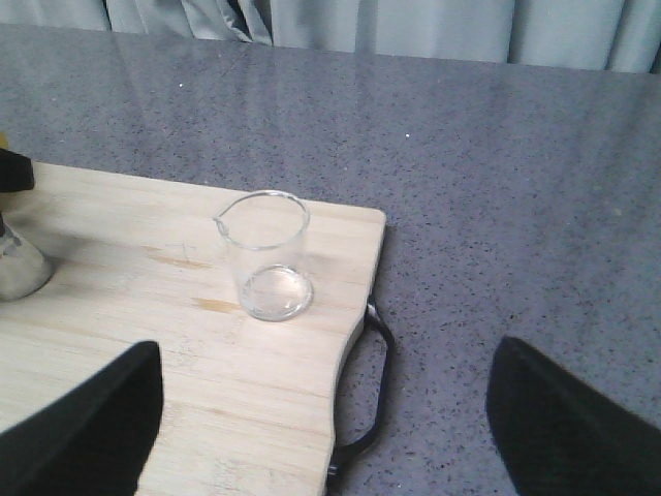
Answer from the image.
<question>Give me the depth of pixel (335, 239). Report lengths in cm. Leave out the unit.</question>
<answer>34.8</answer>
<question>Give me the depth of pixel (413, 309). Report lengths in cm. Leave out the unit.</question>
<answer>32.2</answer>
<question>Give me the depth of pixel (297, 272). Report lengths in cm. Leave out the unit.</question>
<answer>29.6</answer>
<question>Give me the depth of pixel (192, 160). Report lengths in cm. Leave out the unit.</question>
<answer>45.6</answer>
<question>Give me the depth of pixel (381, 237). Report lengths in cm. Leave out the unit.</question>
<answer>35.0</answer>
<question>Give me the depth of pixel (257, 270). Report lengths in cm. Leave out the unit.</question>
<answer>27.9</answer>
